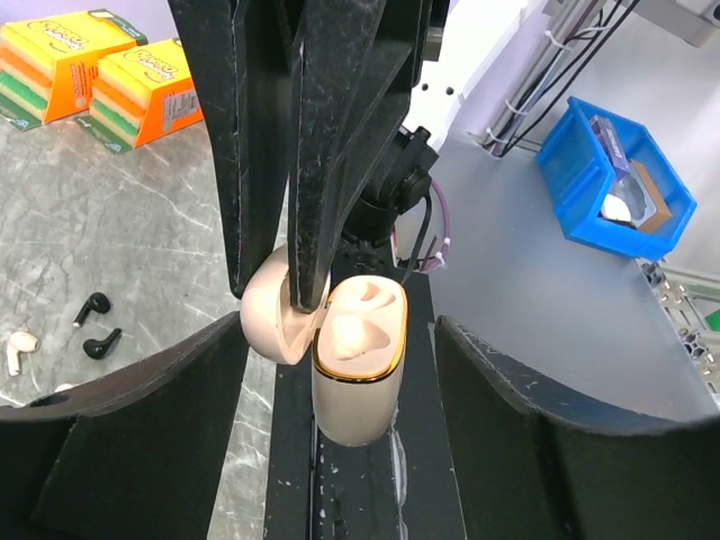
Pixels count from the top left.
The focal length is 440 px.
Can you tell how far the pale earbud at 17,347 is from the camera? Measure in m.

About 0.319 m

Determine whether the spot at pixel 368,361 or the spot at pixel 271,465 is closer to the camera.

The spot at pixel 368,361

Is the spot at pixel 575,81 more remote from the camera than the spot at pixel 384,446? Answer yes or no.

Yes

From the camera, how far is the spot at pixel 426,290? Measure in m.

About 0.491 m

Which is closer to where the photo was taken from, the spot at pixel 250,359 or the spot at pixel 537,93?

The spot at pixel 250,359

